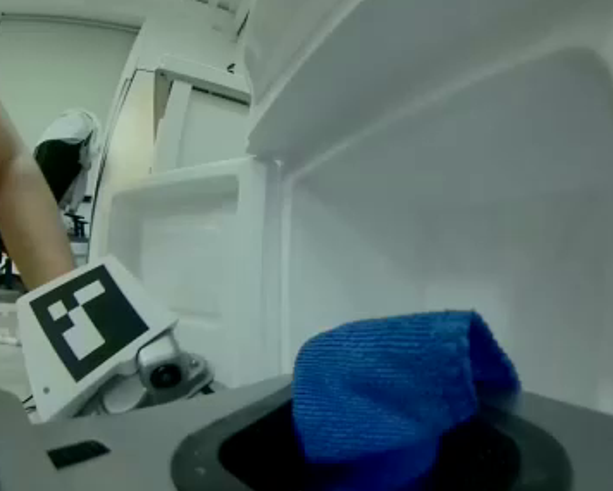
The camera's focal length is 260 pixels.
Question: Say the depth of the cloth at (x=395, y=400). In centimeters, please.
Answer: 7

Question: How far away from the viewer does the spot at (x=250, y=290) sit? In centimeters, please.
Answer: 25

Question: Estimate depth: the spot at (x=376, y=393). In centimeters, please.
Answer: 7

